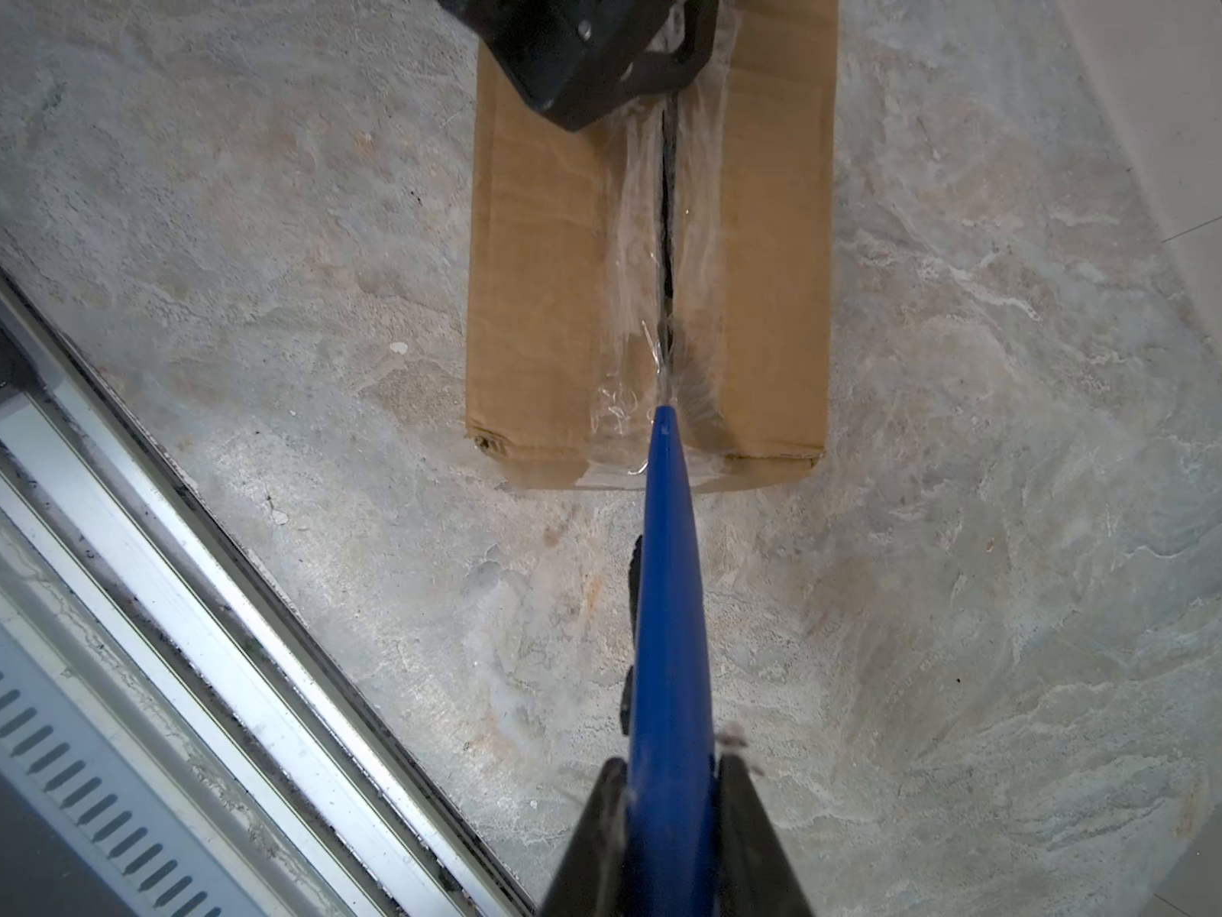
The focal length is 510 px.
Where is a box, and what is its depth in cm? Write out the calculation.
Position in the image: (569, 374)
Edge pixels: (472, 238), (830, 247)
Apparent span = sqrt((830 - 472)^2 + (247 - 238)^2) = 358 px
Physical span ≈ 12.7 cm
Distance = focal length * physical span / apparent span = 510 * 12.7 / 358 = 18.1 cm
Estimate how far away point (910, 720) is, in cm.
38.8
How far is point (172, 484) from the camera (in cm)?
27.7
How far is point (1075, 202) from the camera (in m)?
0.434
